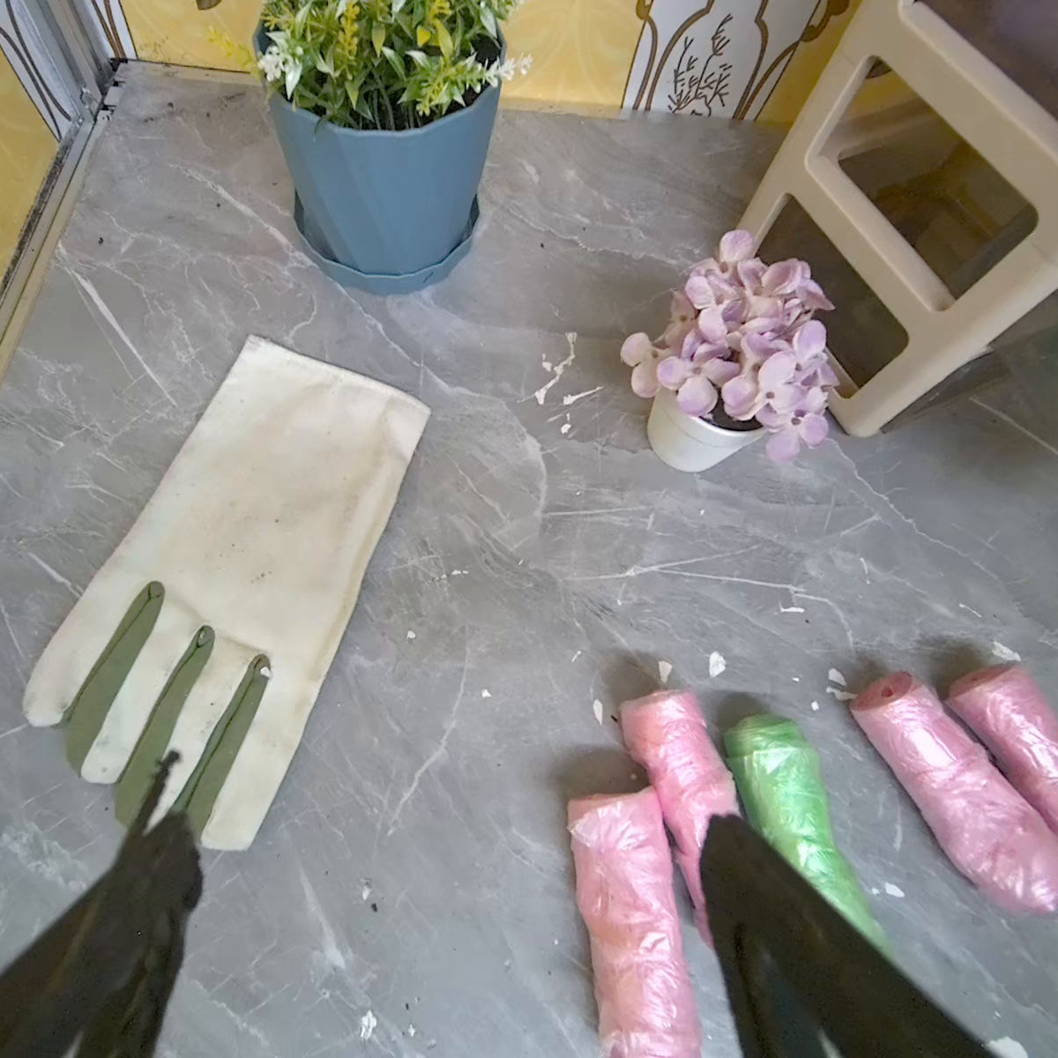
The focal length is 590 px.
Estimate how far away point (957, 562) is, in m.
0.352
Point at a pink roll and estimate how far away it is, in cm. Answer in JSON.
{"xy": [644, 994], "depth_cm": 24.0}
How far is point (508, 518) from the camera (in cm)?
35.3
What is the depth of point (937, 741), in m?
0.283
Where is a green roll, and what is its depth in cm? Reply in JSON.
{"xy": [768, 755], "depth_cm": 27.9}
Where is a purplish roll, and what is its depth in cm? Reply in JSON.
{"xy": [997, 839], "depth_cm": 27.1}
